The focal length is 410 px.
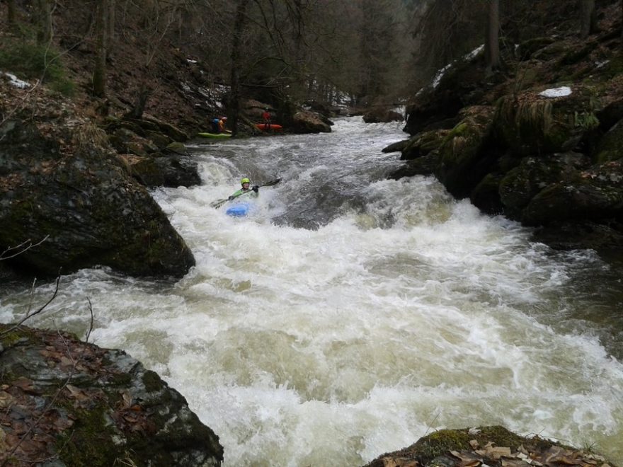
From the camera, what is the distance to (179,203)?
8.78 meters

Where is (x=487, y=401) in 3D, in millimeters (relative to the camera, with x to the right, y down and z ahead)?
(1452, 1388, 3420)

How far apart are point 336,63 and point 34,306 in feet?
26.6

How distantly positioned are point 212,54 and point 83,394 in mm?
19674

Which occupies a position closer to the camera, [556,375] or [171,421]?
[171,421]

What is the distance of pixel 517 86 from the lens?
36.6 feet

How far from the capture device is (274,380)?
3.65m

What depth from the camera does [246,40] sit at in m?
15.0

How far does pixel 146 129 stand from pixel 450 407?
1158 centimetres

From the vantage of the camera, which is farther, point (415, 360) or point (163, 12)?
point (163, 12)

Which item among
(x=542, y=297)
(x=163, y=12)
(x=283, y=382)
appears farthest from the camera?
(x=163, y=12)

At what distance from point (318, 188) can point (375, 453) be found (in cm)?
773

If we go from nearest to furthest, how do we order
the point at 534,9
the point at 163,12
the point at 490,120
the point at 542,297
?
1. the point at 542,297
2. the point at 490,120
3. the point at 163,12
4. the point at 534,9

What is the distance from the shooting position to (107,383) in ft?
7.98

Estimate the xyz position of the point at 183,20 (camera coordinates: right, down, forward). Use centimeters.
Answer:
(-609, -1014, 1975)

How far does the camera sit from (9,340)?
2449mm

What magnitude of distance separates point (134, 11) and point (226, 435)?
1987 cm

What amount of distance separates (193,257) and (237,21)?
1164 centimetres

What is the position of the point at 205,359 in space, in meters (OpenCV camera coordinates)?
(-0.97, 1.15, 3.80)

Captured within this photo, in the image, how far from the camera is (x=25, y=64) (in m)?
7.80

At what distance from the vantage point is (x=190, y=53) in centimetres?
2322

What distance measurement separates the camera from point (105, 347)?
3908mm

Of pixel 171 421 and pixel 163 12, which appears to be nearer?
pixel 171 421
